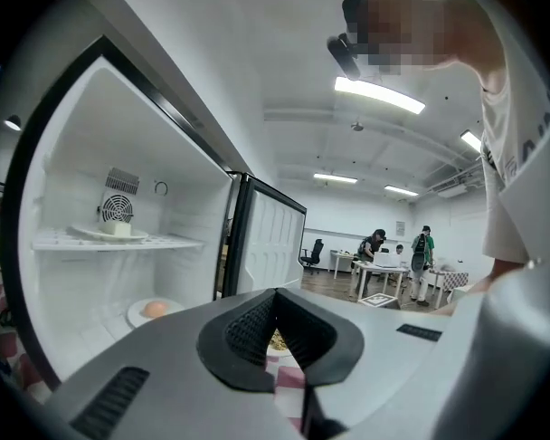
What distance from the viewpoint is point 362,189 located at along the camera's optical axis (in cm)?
468.7

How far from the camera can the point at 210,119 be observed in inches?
46.81

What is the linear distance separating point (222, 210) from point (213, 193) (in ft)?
0.197

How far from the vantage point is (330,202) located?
16.012 feet

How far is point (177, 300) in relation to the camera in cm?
33.4

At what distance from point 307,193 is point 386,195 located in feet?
10.645

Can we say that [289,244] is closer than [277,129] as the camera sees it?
Yes

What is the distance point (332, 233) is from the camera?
186.19 inches

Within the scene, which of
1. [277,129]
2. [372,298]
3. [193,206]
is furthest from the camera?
[277,129]

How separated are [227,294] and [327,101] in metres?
3.142

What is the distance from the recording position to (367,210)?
4.593 meters

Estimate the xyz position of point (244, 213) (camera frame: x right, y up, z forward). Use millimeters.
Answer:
(-84, 19, 372)

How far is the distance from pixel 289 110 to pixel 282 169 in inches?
94.01

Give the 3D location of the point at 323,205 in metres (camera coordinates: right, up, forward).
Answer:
(1.793, 0.526, 4.904)

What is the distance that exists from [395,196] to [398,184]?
854 millimetres

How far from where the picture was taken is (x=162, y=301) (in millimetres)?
300

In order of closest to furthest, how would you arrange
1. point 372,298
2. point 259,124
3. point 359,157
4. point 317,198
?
point 372,298
point 259,124
point 359,157
point 317,198

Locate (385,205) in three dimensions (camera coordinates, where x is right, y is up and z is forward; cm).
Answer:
(432.7, 57.1, 448.8)

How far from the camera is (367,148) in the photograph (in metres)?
2.893

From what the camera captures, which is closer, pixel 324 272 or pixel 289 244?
pixel 289 244

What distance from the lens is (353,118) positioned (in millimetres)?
2138

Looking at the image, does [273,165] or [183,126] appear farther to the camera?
[273,165]

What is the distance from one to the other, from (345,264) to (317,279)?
149.0 centimetres
